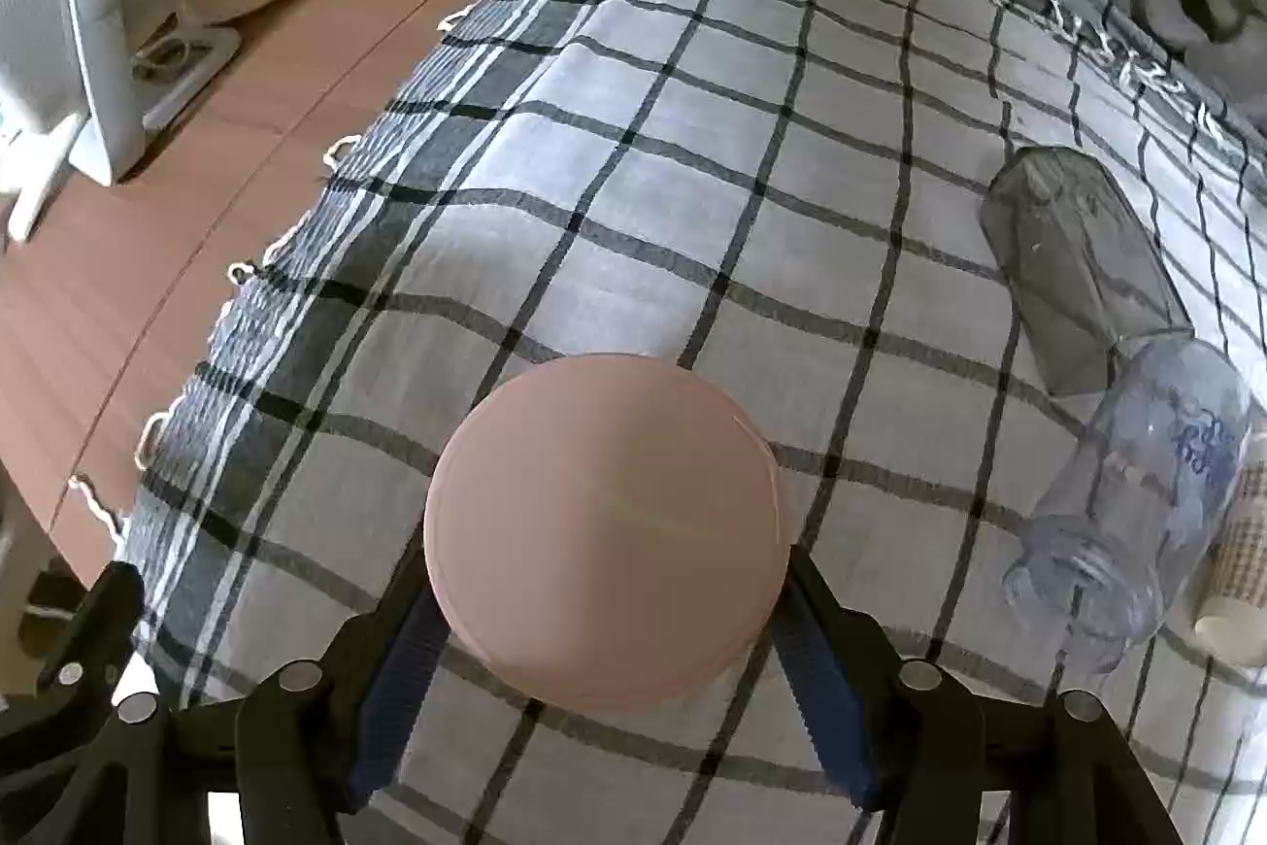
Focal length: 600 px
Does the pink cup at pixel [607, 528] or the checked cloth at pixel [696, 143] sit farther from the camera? the checked cloth
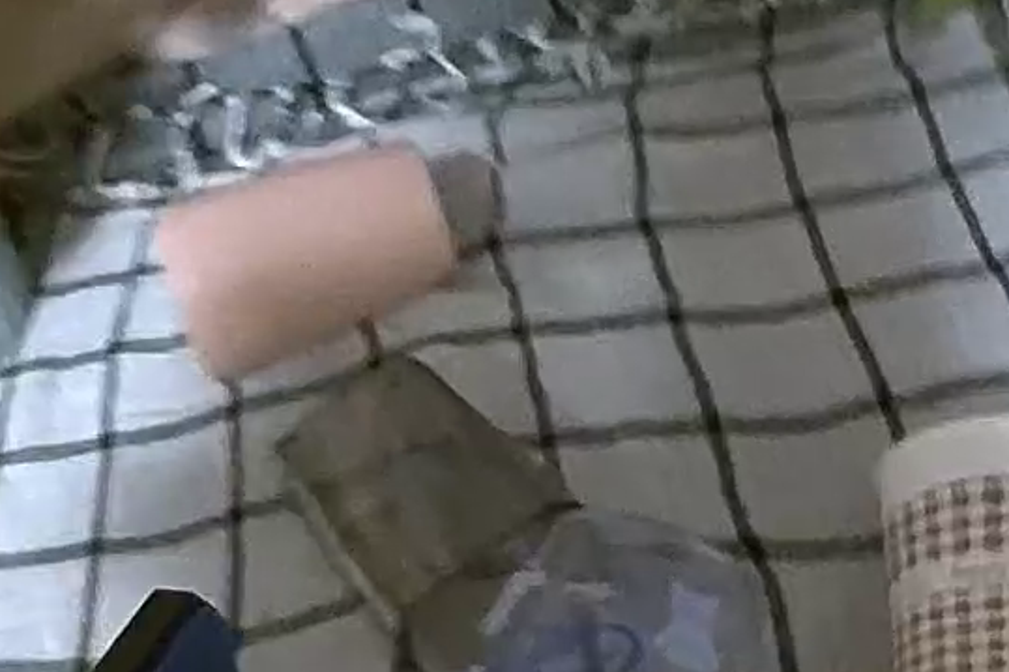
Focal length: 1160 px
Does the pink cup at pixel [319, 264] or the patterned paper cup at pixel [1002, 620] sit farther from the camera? the pink cup
